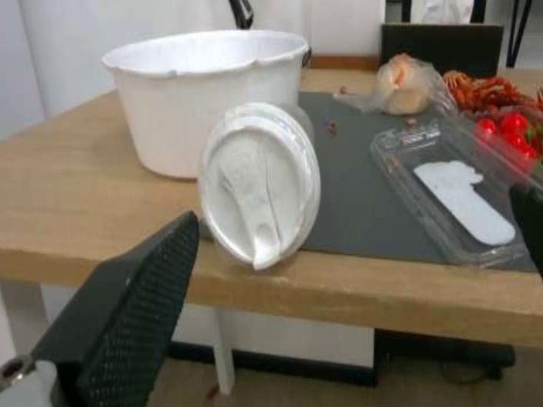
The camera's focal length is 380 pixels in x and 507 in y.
**Question:** Planning a pinch grasp on the lidded cup: how wide is it? I need it in mm. Leave out the unit.
**Answer:** 85

